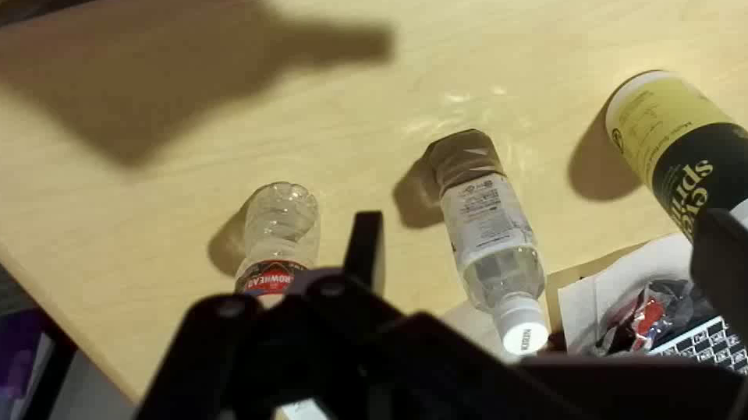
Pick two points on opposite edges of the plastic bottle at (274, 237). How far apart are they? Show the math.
Real size ≈ 6.1 cm
Edges: (243, 235), (318, 242)
Apparent size = sqrt((318 - 243)^2 + (242 - 235)^2) = 75 px
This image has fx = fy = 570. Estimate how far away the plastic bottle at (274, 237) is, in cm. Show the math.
Depth = focal length * real size / apparent size = 570 * 6.1 / 75 = 46.4 cm
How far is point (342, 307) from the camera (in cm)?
10.9
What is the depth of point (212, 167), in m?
0.498
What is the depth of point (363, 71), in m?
0.472
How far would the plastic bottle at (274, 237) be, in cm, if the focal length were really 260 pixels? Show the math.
Depth = focal length * real size / apparent size = 260 * 6.1 / 75 = 21.1 cm
